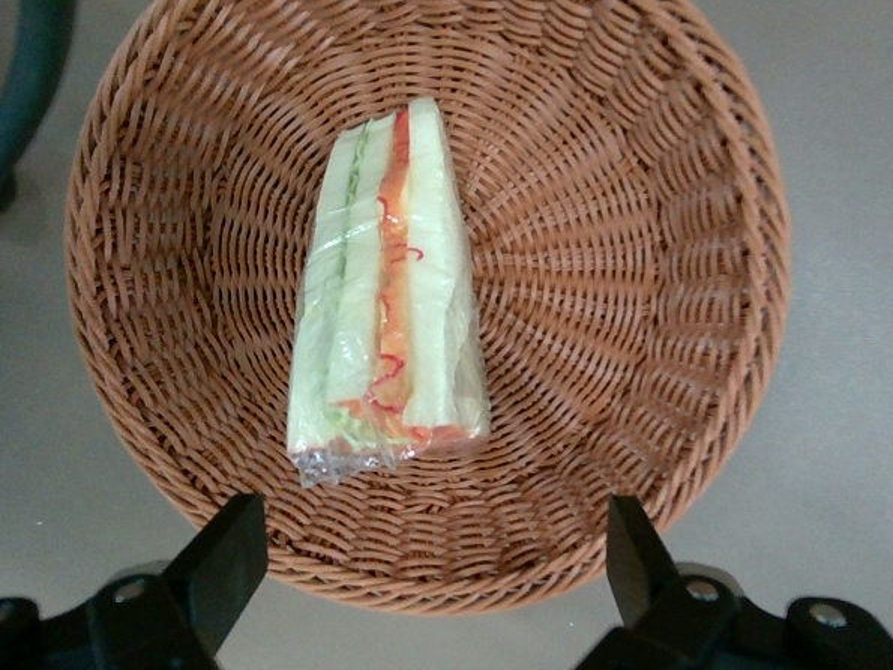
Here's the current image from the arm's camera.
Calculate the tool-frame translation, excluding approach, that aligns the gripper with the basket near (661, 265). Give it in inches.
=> To center the basket near (661, 265) on the tool axis, the gripper moves 3.7 inches to the right and 2.3 inches up.
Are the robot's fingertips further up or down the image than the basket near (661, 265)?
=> The robot's fingertips are further down in the image.
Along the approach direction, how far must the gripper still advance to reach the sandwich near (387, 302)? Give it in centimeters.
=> Moving straight along its axis, the tool tip reaches the level of the sandwich near (387, 302) after 2.9 centimeters.
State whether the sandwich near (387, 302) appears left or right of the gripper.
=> Compared with the jaws, the sandwich near (387, 302) is off to the left.
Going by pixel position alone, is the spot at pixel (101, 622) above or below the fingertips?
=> In the picture, the spot at pixel (101, 622) is below the fingertips.
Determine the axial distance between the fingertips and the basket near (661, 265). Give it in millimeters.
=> The basket near (661, 265) lies ahead of the gripper tips, along the gripper axis, by 113 millimeters.
